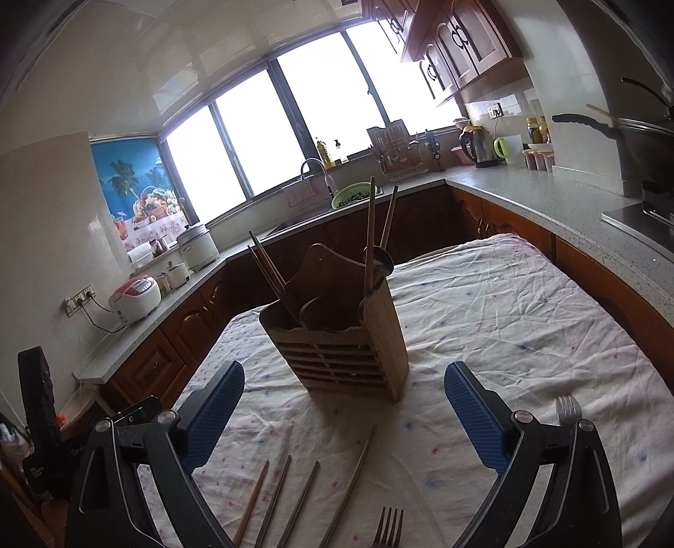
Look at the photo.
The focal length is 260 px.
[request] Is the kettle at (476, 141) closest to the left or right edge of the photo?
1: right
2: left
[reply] 1
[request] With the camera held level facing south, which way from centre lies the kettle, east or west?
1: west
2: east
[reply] 1
